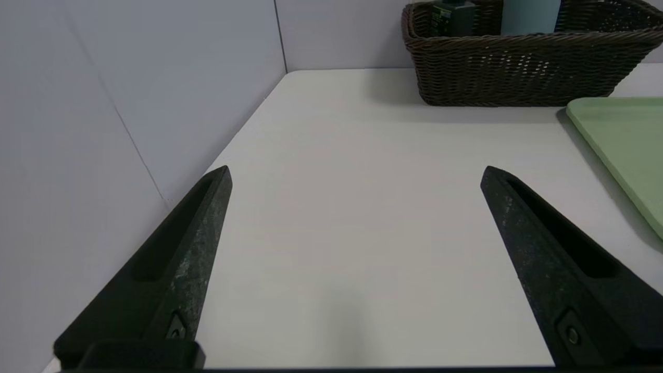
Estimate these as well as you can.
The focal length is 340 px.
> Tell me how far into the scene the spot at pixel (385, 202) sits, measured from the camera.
approx. 0.327 meters
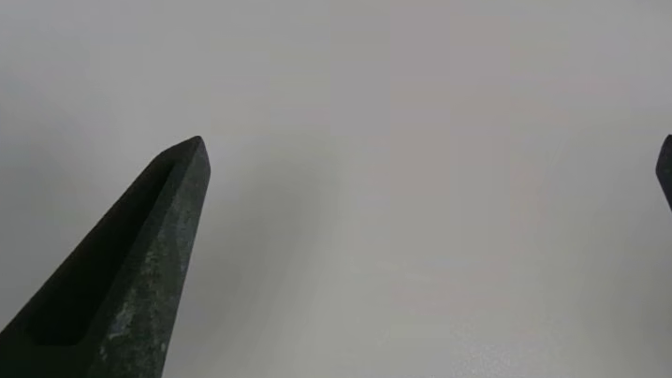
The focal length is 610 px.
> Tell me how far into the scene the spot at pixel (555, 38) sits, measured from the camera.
approx. 0.310 meters
